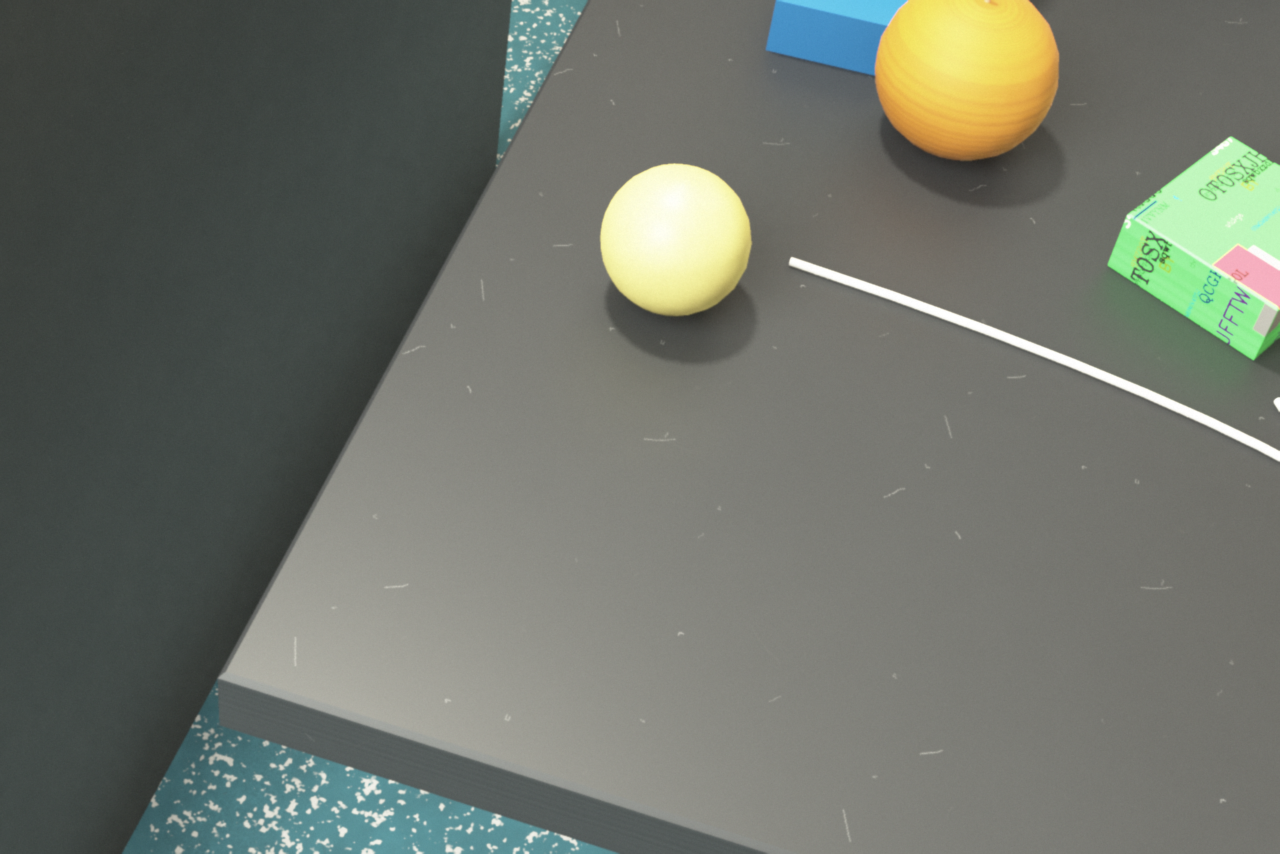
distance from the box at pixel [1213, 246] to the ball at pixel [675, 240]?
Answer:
around 224 millimeters
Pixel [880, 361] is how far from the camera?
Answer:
around 784 millimeters
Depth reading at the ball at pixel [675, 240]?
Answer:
around 745 millimeters
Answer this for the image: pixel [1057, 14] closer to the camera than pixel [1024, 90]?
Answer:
no
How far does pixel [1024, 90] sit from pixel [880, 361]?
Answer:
around 136 millimeters
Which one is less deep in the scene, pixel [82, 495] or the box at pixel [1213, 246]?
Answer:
the box at pixel [1213, 246]
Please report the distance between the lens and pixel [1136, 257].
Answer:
around 826 millimeters
